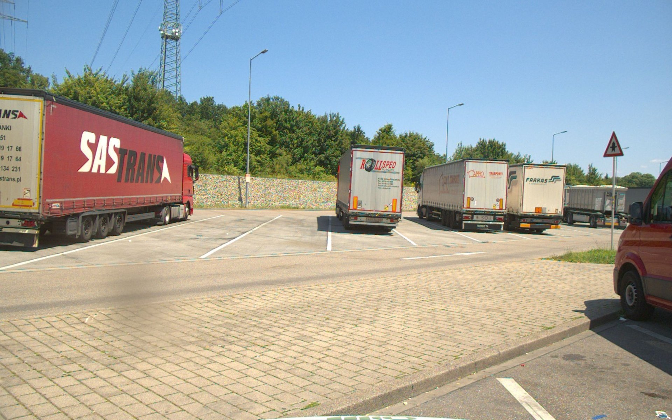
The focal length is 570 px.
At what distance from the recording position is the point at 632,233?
829 centimetres

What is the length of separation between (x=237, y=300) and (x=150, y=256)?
8.33 metres

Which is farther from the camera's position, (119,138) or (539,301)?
(119,138)

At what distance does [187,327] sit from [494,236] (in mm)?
25028

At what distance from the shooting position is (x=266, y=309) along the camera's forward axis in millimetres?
7396

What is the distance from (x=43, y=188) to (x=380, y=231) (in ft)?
57.2

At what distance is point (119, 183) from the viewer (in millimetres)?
19820

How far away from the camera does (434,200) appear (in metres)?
40.6

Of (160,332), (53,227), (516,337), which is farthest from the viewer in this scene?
(53,227)

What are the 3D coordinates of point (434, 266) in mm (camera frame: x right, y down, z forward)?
(2289, 1413, 13891)

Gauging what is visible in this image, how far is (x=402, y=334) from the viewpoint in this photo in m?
6.30

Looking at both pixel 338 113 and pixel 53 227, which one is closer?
pixel 53 227

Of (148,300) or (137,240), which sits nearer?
(148,300)

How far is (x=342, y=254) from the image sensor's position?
17.4 m

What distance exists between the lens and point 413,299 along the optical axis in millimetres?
8462

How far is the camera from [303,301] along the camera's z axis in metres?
7.93

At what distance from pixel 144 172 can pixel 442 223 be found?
21.3m

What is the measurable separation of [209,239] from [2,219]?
21.9 ft

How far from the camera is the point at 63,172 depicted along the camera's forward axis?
1573 cm

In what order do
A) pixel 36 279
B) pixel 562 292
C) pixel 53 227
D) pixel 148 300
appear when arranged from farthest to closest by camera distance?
pixel 53 227
pixel 36 279
pixel 562 292
pixel 148 300

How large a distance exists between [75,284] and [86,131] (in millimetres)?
8237

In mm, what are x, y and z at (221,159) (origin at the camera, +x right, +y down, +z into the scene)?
(-10648, -3993, 50139)

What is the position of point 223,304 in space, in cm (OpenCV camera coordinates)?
(-160, 126, 763)
